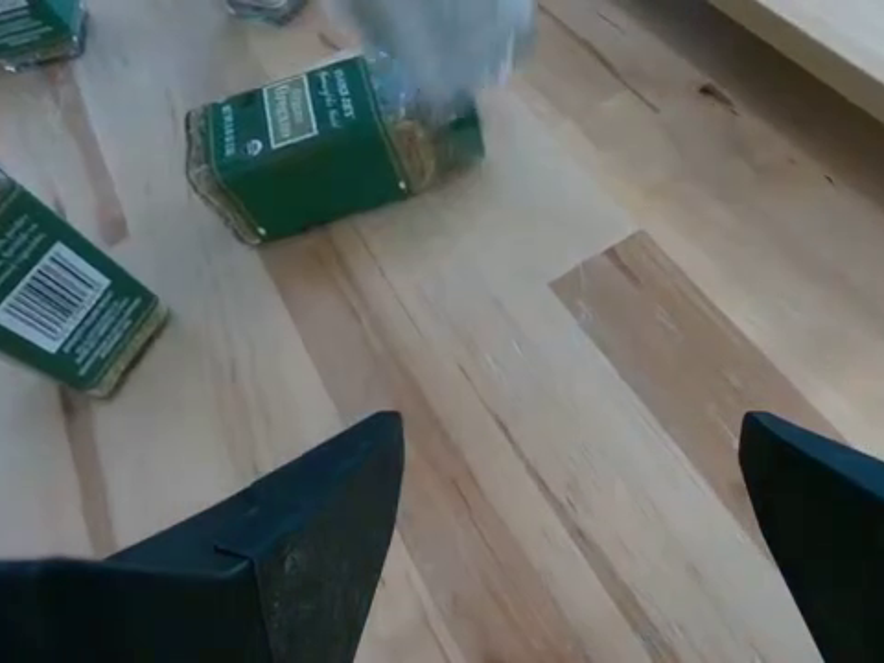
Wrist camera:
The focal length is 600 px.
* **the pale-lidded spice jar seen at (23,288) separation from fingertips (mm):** 175
